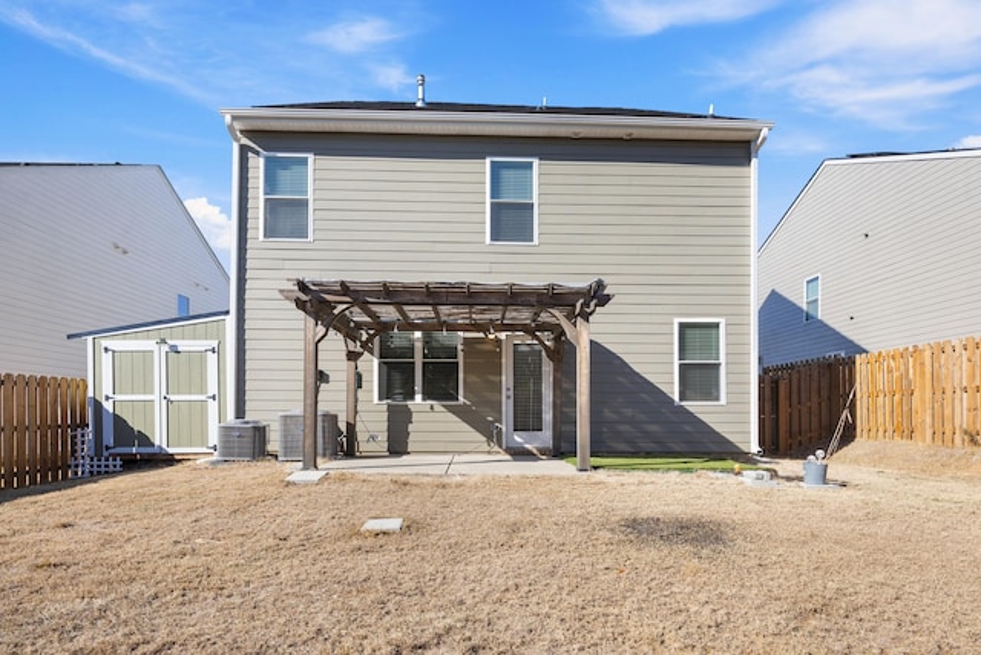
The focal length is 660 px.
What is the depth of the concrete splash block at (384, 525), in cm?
556.2
